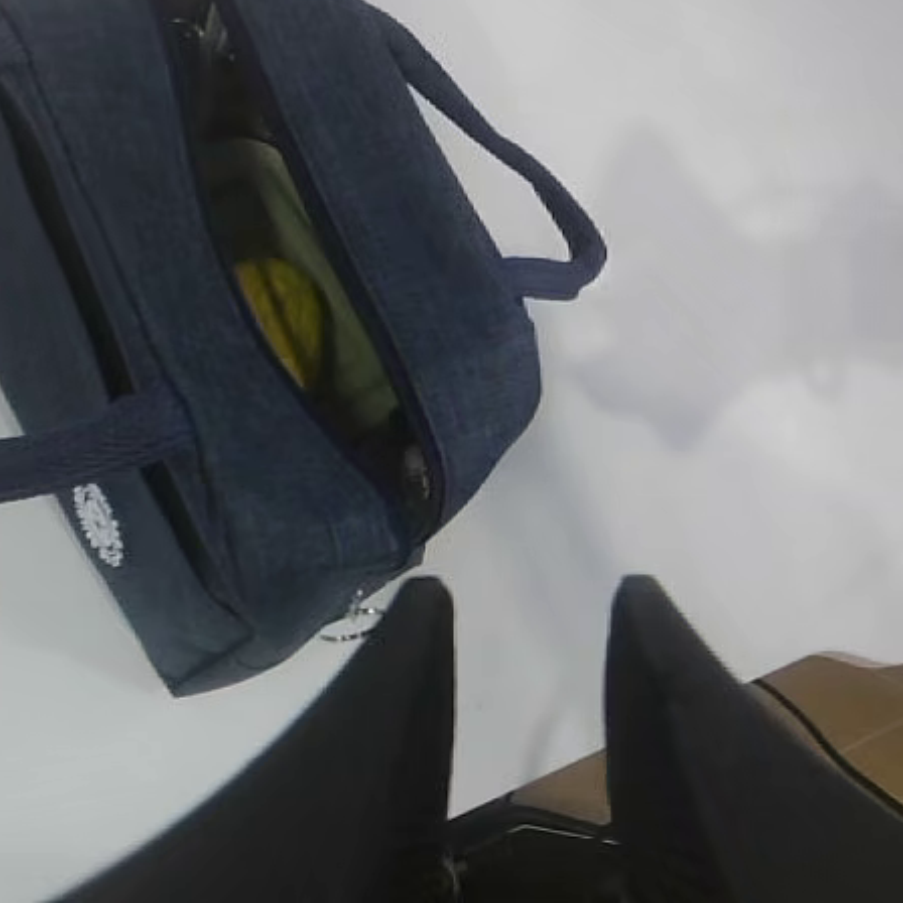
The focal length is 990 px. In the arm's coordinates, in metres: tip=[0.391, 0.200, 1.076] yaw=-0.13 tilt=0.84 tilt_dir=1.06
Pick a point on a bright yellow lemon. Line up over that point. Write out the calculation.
Bright yellow lemon: at (287, 317)
Going straight down, the gripper lands at: (212, 760)
Offset right in the image ≈ -0.004 m
Offset up in the image ≈ 0.148 m
Image right, in the arm's axes = (cos(yaw), sin(yaw)) = (cos(-0.13), sin(-0.13)) = (0.992, -0.130)
Image up, in the arm's axes = (-sin(yaw), cos(yaw)) = (0.130, 0.992)
Move = offset right × image right + offset up × image up = -0.004 × (0.992, -0.130) + 0.148 × (0.130, 0.992) = (0.015, 0.147) m
Target = tip + move = (0.391, 0.200) + (0.015, 0.147) = (0.406, 0.347) m
Distance to move = √(0.015² + 0.147²) = 0.148 m
Lined up before the move (within 0.02 m)? 0.148 ≥ 0.02, so no
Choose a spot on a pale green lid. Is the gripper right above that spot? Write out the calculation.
Pale green lid: at (254, 186)
Going straight down, the gripper lands at: (212, 760)
Offset right in the image ≈ -0.020 m, after correcting for the viewing angle (in raw pixels, the point is right of the landing spot)
Offset up in the image ≈ 0.208 m
Image right, in the arm's axes = (cos(yaw), sin(yaw)) = (cos(-0.13), sin(-0.13)) = (0.992, -0.130)
Image up, in the arm's axes = (-sin(yaw), cos(yaw)) = (0.130, 0.992)
Move = offset right × image right + offset up × image up = -0.020 × (0.992, -0.130) + 0.208 × (0.130, 0.992) = (0.007, 0.209) m
Target = tip + move = (0.391, 0.200) + (0.007, 0.209) = (0.398, 0.409) m
Distance to move = √(0.007² + 0.209²) = 0.209 m
Lined up (within 0.02 m)? 0.209 ≥ 0.02, so no
